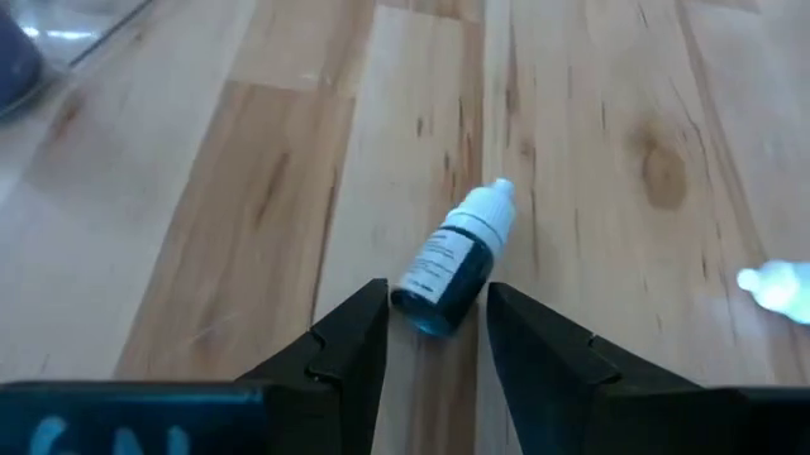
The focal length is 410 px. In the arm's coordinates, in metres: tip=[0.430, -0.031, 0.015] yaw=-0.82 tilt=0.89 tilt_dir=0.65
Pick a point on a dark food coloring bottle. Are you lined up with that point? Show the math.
Dark food coloring bottle: pixel (454, 267)
Going straight down, the gripper lands at: (445, 302)
Gap right in the picture ≈ 0.001 m
Gap up in the picture ≈ 0.005 m
Picture right, in the arm's axes = (cos(yaw), sin(yaw)) = (cos(-0.82), sin(-0.82)) = (0.682, -0.731)
Picture up, in the arm's axes = (-sin(yaw), cos(yaw)) = (0.731, 0.682)
Move = gap right × picture right + gap up × picture up = 0.001 × (0.682, -0.731) + 0.005 × (0.731, 0.682) = (0.004, 0.003) m
Goal = tip + move = (0.430, -0.031) + (0.004, 0.003) = (0.434, -0.028) m
Length of the move = √(0.004² + 0.003²) = 0.005 m
Lined up (within 0.02 m)? 0.005 < 0.02, so yes
